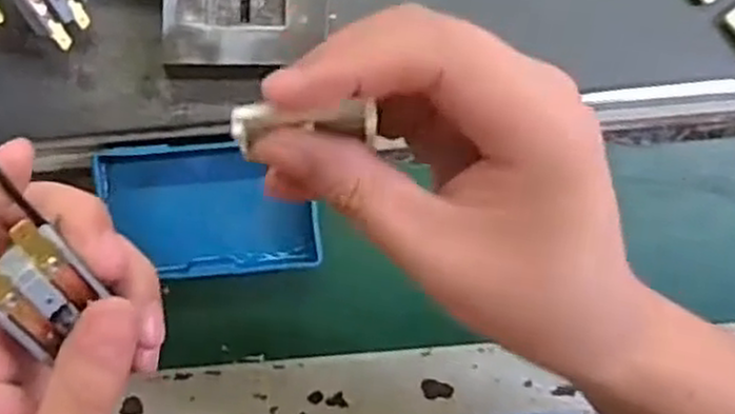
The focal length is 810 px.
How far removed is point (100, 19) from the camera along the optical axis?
391 millimetres

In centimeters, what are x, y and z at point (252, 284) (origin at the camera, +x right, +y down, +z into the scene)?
(-6.4, 4.2, 43.3)

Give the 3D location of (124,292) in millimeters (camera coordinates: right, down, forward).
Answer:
(-73, 26, 232)

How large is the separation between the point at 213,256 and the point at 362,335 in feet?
0.298

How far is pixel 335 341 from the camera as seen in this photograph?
44.1 cm

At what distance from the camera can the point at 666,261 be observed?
1.606 ft

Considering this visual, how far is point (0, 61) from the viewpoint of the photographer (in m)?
0.383

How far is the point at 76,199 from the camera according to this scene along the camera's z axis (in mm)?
222

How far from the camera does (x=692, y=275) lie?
49.2 cm

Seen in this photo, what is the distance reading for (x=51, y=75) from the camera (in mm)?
387

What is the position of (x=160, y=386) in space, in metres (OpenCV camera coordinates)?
(-0.113, 0.097, 0.423)

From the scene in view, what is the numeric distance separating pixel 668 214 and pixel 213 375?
0.266 meters

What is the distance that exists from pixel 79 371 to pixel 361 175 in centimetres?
9.5

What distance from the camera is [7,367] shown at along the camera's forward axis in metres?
0.221

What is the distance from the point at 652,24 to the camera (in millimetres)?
451

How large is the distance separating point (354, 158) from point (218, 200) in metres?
0.210
